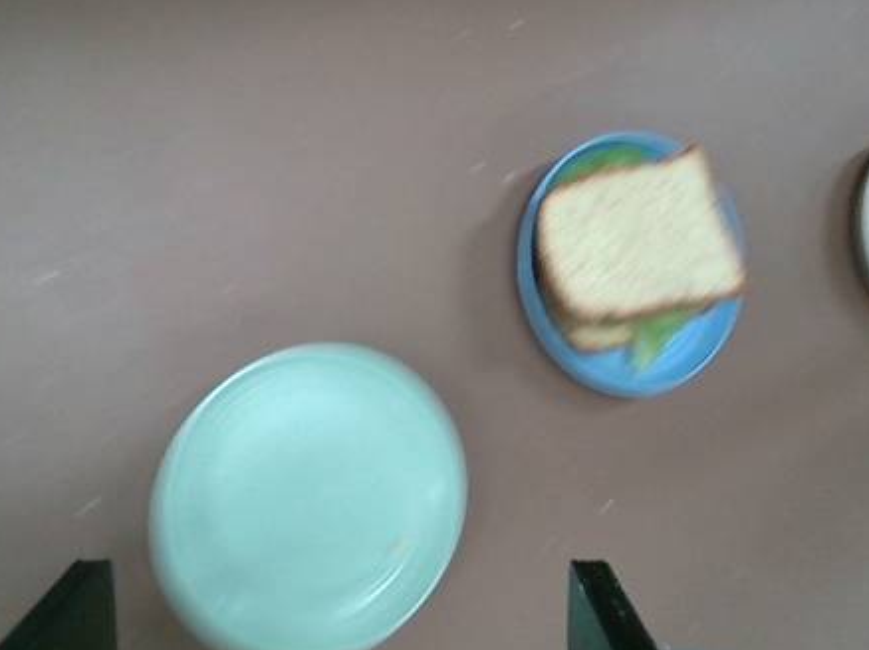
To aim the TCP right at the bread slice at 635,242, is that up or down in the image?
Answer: Up, in the image.
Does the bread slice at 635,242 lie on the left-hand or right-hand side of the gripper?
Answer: Going by the photo, right.
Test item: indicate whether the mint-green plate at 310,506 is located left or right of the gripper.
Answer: I'm going with left.
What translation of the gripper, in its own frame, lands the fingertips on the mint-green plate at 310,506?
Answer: Move the gripper 0.045 m left, 0.114 m down and 0.337 m forward.
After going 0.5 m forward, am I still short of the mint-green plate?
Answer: No
